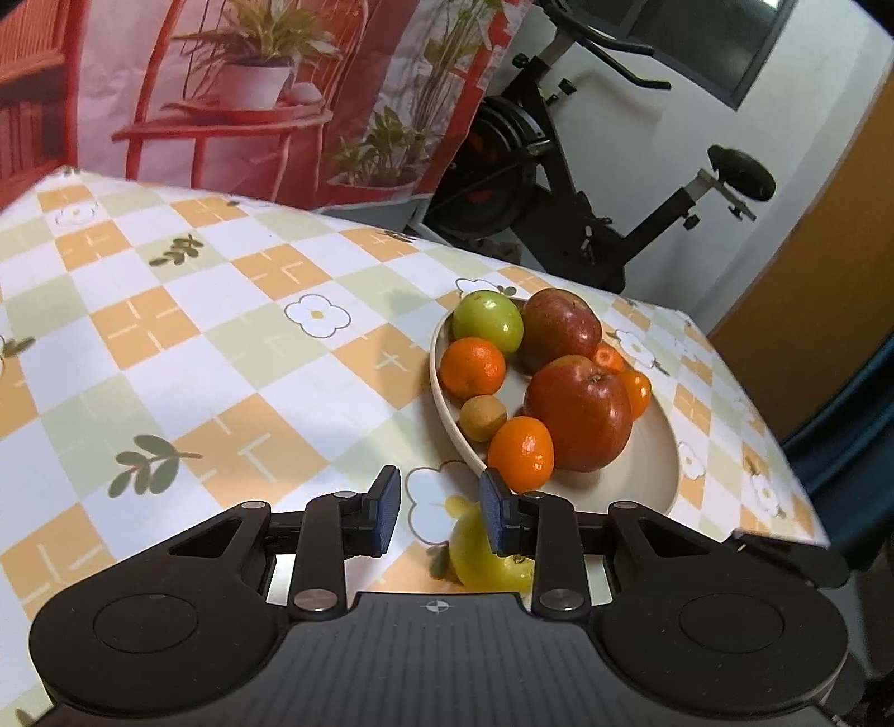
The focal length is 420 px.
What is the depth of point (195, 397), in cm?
18.7
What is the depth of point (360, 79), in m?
0.70
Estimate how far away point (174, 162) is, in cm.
53.1
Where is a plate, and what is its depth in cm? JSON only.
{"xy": [643, 475], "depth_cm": 26.4}
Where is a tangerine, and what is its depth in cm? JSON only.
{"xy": [519, 453], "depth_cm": 20.5}
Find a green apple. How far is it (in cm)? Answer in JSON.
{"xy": [485, 314], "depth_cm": 25.2}
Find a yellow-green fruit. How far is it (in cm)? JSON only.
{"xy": [479, 569], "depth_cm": 15.5}
